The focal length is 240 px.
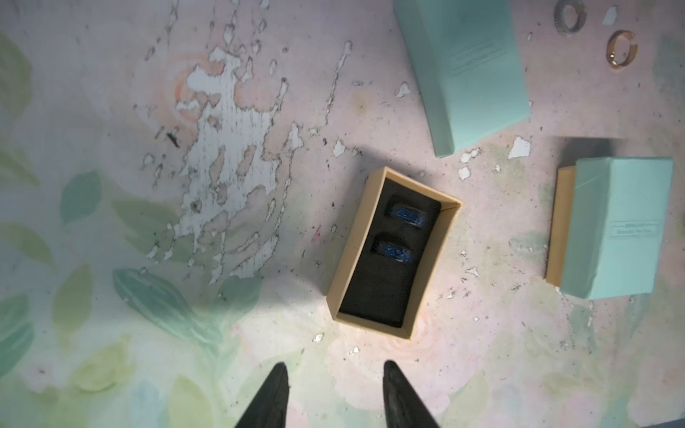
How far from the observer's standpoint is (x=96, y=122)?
11.2 centimetres

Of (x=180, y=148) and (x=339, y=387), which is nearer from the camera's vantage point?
(x=180, y=148)

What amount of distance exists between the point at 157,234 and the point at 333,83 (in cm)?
11.7

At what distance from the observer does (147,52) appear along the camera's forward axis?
11.1cm

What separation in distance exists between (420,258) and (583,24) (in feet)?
0.547

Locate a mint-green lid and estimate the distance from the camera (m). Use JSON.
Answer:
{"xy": [466, 70], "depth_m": 0.122}

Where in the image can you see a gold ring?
(630, 52)

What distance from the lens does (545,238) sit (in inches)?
6.56

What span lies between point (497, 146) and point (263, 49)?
0.145 meters

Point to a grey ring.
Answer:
[577,24]

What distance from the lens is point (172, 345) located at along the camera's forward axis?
133 mm

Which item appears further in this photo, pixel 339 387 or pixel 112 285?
pixel 339 387

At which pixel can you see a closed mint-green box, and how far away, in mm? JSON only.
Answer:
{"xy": [619, 225], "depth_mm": 138}

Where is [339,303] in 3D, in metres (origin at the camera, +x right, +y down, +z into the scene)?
(0.002, 0.035, 0.120)

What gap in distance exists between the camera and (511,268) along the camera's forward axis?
0.542 ft

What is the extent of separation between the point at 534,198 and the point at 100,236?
0.255 metres

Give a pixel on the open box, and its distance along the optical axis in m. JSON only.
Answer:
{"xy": [350, 259], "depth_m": 0.125}

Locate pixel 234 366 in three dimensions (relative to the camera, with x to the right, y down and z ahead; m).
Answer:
(-0.059, 0.075, 0.142)

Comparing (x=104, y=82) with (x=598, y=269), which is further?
(x=598, y=269)

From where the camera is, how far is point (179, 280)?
0.129 metres

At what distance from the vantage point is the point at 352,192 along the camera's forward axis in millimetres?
139

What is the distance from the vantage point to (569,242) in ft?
0.503
